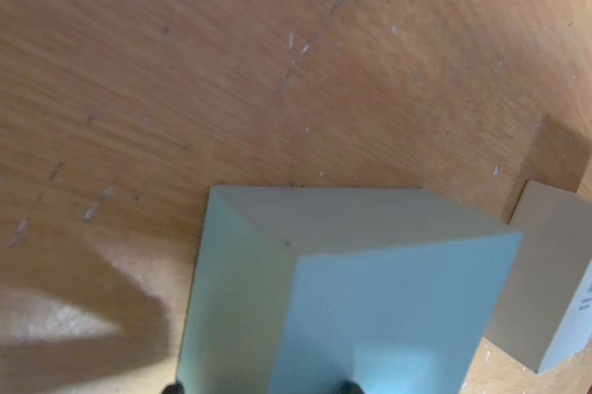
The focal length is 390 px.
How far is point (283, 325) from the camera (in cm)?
7.4
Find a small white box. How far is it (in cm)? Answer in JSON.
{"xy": [580, 237], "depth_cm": 17.8}
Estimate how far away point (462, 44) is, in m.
0.13
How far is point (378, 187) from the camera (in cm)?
13.2
